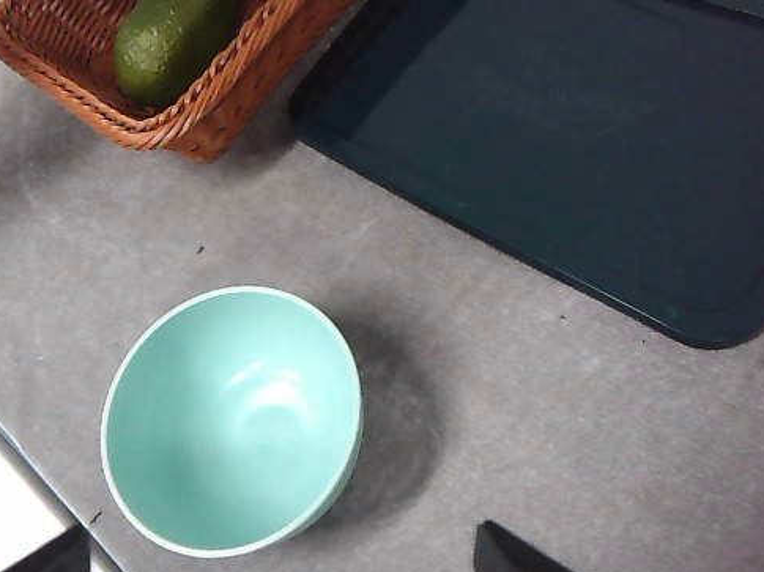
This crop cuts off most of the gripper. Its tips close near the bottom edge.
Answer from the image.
Which is the shorter reach from the fingertips, the teal bowl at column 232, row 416 or the green avocado? the teal bowl
